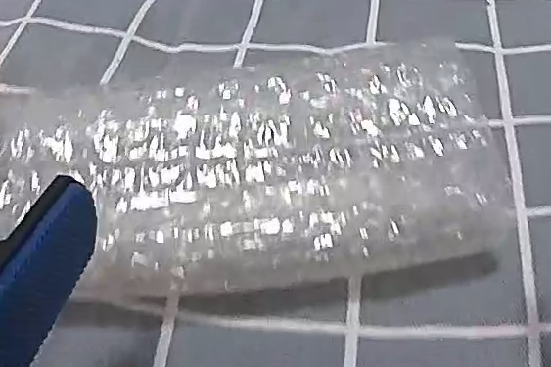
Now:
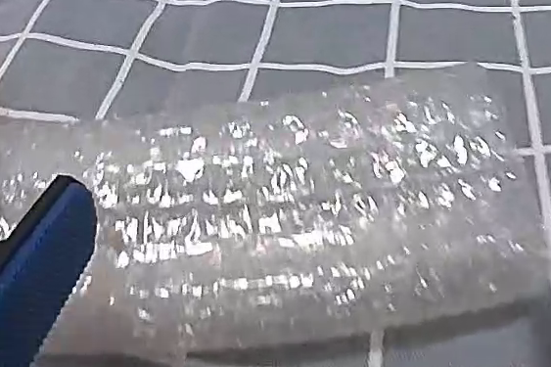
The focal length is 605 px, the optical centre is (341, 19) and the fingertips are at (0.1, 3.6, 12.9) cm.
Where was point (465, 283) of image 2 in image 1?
[434, 231]
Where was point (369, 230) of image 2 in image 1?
[345, 181]
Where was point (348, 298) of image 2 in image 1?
[327, 243]
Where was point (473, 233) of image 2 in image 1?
[441, 185]
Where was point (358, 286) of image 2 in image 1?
[335, 231]
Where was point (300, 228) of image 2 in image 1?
[282, 178]
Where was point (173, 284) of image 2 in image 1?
[166, 229]
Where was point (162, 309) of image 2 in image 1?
[156, 253]
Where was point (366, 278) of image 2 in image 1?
[343, 223]
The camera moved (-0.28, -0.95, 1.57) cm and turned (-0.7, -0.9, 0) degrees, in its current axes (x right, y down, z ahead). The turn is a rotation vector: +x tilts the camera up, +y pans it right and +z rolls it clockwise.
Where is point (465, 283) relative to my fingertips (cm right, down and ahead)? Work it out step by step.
Same point in image 1: (434, 231)
Lens distortion: too large to triangulate
Depth ~ 12.6 cm
Right of the camera ~ 2.8 cm
Down from the camera ~ 6.0 cm
From the fingertips = (right, down, depth) - fingertips = (2.8, 6.0, 12.6) - (0.1, 3.6, 12.9) = (2.7, 2.4, -0.3) cm
Between the fingers? no
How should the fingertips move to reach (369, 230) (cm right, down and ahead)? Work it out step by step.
Same point in image 1: (345, 181)
Lens distortion: too large to triangulate
Depth ~ 12.9 cm
Right of the camera ~ 0.6 cm
Down from the camera ~ 4.7 cm
From the fingertips = (right, down, depth) - fingertips = (0.6, 4.7, 12.9) - (0.1, 3.6, 12.9) = (0.5, 1.1, 0.0) cm
Between the fingers? maybe
